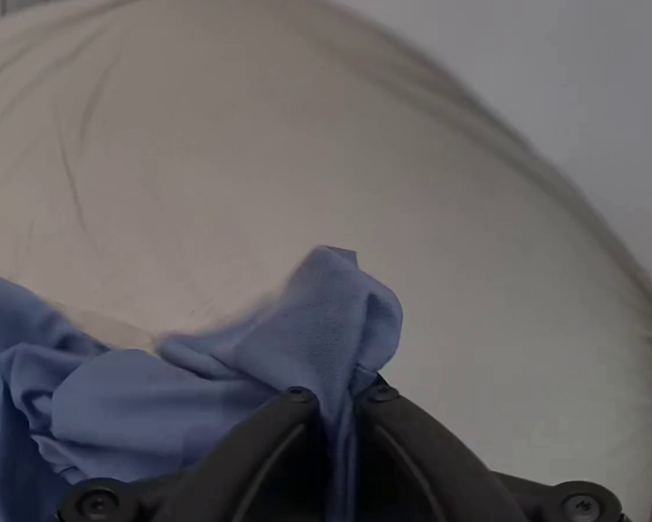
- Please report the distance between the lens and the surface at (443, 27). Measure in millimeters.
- 818 millimeters or so.
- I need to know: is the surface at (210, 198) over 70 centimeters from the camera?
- nope
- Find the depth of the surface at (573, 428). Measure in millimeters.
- Its depth is about 361 millimeters.
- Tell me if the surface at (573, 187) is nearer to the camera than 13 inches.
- nope
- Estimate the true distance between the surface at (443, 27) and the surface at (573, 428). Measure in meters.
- 1.09 meters
